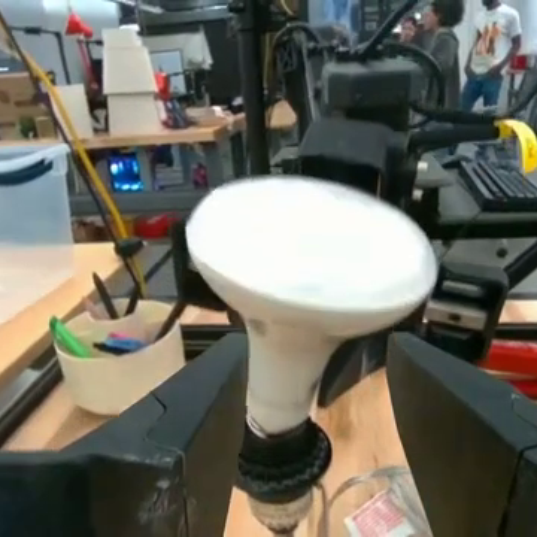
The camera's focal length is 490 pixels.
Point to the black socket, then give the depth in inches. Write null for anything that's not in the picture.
(284,466), 9.4 in

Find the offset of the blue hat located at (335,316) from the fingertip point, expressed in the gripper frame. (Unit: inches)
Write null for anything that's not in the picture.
null

